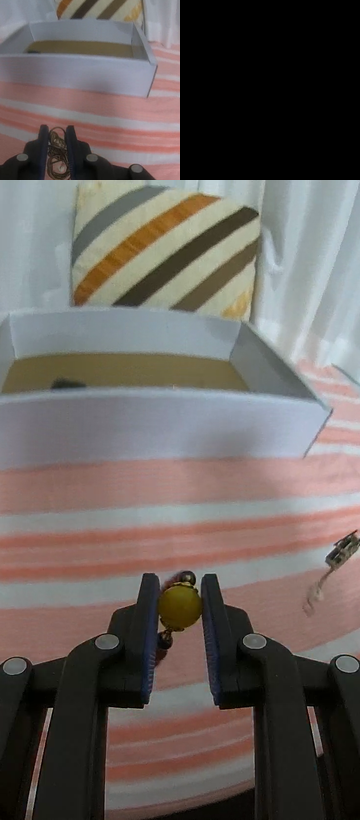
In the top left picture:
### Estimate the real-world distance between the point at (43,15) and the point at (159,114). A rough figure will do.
25 inches.

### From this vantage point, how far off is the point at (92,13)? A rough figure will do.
21 inches.

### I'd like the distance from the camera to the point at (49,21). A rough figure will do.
22 inches.

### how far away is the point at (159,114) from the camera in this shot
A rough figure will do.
13 inches.

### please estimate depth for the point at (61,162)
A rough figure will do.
4 inches.

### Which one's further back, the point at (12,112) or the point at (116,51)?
The point at (116,51).

